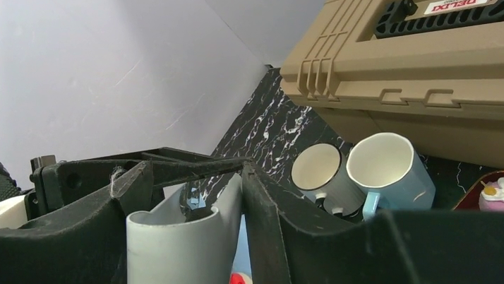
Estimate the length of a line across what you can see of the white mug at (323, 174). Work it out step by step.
Real size ≈ 12.1 cm
Opposite edges: (302, 152), (358, 209)
Size in pixels = √((358 − 302)² + (209 − 152)²) = 80 px
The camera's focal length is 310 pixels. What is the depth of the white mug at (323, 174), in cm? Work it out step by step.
Depth = focal length × real size / size in pixels = 310 × 12.1 / 80 = 46.9 cm
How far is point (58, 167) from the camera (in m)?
0.15
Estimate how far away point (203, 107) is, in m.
0.95
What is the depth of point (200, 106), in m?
0.94
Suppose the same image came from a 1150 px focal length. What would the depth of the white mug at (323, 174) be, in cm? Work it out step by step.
Depth = focal length × real size / size in pixels = 1150 × 12.1 / 80 = 173.9 cm
